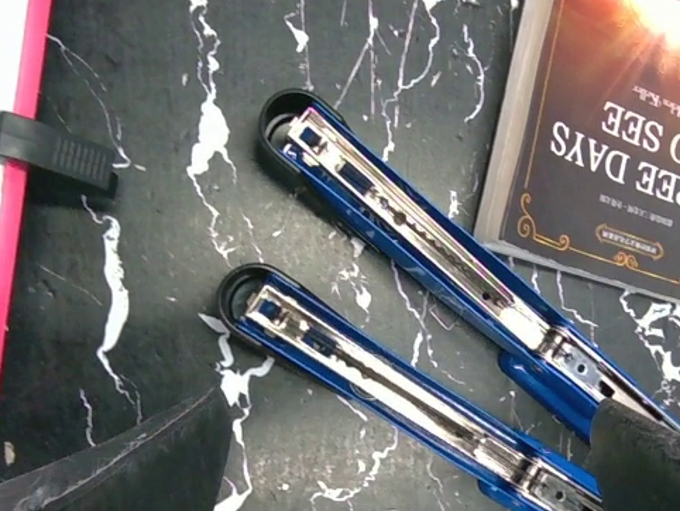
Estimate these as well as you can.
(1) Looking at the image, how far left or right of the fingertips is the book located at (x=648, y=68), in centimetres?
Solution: 10.7 cm right
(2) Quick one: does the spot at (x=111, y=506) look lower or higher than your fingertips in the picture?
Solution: lower
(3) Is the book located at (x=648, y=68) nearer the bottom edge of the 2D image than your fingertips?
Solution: no
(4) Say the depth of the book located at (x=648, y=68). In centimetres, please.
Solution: 27.3 cm
